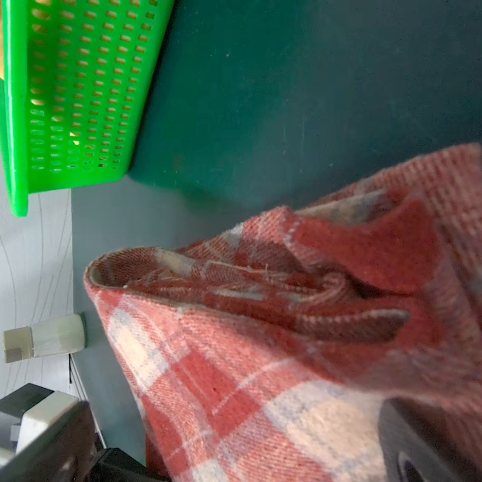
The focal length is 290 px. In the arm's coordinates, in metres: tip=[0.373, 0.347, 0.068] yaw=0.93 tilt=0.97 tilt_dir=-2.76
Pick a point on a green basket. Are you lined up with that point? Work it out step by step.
Green basket: at (81, 47)
Where the gripper would land if lowered vertically: (285, 391)
Error right in the image: about -0.148 m
Error up in the image: about 0.178 m
Image right, in the arm's axes = (cos(yaw), sin(yaw)) = (cos(0.93), sin(0.93)) = (0.598, 0.802)
Image up, in the arm's axes = (-sin(yaw), cos(yaw)) = (-0.802, 0.598)
Move = error right * image right + error up * image up = -0.148 * (0.598, 0.802) + 0.178 * (-0.802, 0.598) = (-0.231, -0.012) m
New position = tip + move = (0.373, 0.347) + (-0.231, -0.012) = (0.142, 0.335) m
Distance to move = sqrt((-0.231)^2 + (-0.012)^2) = 0.231 m
Lined up (within 0.02 m)? 0.231 >= 0.02, so no
